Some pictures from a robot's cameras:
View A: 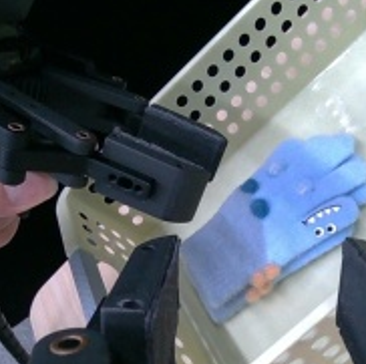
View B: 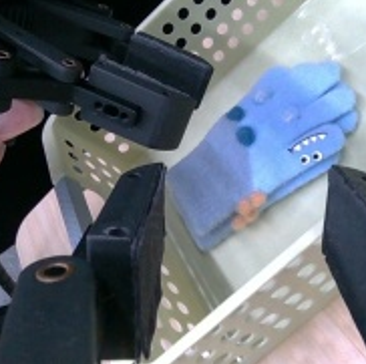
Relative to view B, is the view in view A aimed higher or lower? higher
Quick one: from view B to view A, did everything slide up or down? down
